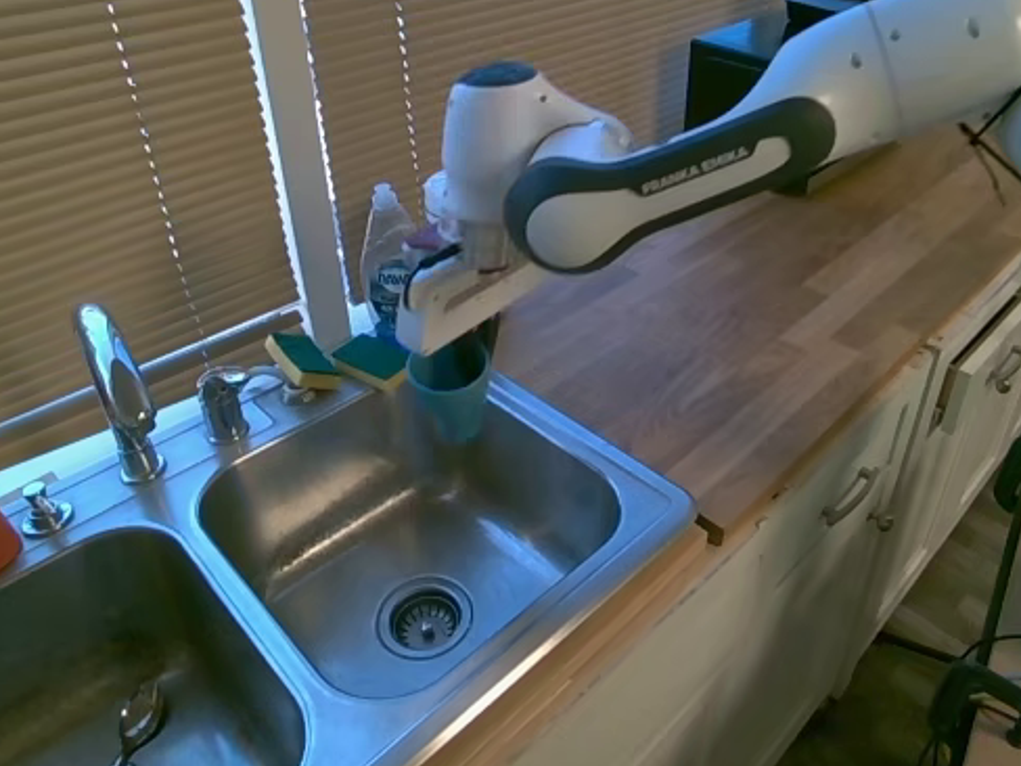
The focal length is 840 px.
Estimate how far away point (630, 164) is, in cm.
64.8
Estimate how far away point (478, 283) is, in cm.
82.0
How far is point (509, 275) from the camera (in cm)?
85.6
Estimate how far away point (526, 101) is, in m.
0.719
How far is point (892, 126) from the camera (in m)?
0.651
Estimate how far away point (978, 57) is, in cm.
61.1
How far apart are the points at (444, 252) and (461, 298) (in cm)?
5.4
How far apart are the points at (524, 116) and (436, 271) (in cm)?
16.5
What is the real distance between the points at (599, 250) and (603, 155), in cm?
8.1
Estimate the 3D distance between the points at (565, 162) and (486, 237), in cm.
14.0
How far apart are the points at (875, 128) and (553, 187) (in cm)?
25.2
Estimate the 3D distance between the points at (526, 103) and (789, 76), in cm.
21.6
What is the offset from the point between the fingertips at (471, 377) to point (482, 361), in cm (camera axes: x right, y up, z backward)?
1.3, 2.0, 2.0
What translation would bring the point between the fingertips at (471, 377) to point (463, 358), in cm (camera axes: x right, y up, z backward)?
-0.7, 2.3, 2.4
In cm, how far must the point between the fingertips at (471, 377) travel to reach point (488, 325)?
7.6
